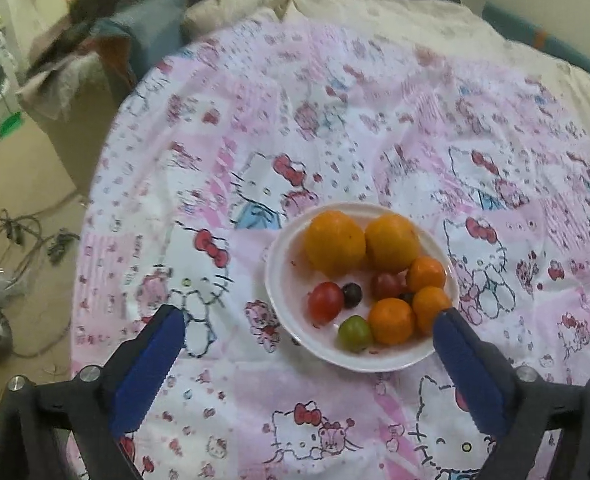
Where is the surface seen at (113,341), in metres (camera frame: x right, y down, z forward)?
(-0.186, 0.106, 0.260)

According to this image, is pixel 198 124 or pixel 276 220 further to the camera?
pixel 198 124

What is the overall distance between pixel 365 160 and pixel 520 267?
257 millimetres

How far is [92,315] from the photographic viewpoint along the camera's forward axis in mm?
285

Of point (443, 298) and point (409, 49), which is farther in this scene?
point (409, 49)

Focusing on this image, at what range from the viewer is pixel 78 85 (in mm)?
508

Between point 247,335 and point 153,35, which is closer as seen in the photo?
point 247,335

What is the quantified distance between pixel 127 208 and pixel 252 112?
248mm

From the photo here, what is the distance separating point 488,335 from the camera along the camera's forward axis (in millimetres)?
263

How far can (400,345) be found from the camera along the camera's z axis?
25.8 centimetres

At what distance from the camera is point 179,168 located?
36.0 centimetres

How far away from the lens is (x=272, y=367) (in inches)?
9.69

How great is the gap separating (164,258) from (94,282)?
0.367 feet

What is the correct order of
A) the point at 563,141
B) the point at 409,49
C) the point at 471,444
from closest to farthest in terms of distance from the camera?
1. the point at 471,444
2. the point at 563,141
3. the point at 409,49

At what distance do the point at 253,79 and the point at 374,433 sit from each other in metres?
0.563

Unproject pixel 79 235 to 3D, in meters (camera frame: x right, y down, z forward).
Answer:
(-0.780, -0.005, 0.903)

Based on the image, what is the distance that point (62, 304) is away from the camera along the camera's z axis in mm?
754

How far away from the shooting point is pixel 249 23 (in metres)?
0.603

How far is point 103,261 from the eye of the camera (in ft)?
1.031

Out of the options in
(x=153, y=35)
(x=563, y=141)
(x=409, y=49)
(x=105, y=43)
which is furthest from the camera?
(x=409, y=49)

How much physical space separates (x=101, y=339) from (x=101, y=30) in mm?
408

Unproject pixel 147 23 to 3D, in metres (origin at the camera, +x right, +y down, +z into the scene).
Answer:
(-0.249, -0.350, 0.366)

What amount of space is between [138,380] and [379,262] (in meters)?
0.263
